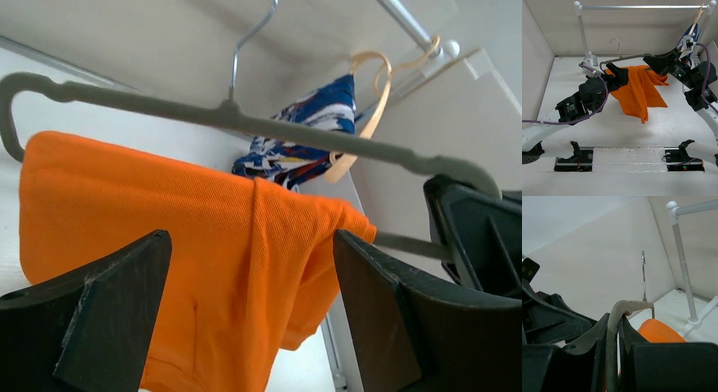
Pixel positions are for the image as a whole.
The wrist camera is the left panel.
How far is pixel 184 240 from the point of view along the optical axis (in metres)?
0.211

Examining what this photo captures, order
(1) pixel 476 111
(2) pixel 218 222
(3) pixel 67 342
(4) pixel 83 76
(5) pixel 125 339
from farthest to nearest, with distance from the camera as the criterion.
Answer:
(1) pixel 476 111 → (4) pixel 83 76 → (2) pixel 218 222 → (5) pixel 125 339 → (3) pixel 67 342

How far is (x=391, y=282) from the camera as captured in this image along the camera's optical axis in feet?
0.272

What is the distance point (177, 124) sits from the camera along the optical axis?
29.81 inches

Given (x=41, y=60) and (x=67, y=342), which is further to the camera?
(x=41, y=60)

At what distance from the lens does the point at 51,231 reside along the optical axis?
217 millimetres

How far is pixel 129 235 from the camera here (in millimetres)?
214

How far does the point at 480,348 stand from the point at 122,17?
70.4 cm

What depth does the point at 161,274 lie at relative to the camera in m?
0.136

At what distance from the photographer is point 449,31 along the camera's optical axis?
2.487ft

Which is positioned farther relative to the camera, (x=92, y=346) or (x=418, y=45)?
(x=418, y=45)

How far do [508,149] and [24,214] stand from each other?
86.0 centimetres

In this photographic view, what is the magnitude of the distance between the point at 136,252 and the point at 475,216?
7.18 inches

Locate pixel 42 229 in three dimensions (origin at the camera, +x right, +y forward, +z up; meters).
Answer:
(-0.151, 0.217, -0.020)

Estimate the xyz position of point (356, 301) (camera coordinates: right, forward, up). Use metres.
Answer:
(0.033, 0.114, -0.036)

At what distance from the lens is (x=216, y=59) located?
2.300ft

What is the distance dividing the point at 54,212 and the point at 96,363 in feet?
0.534
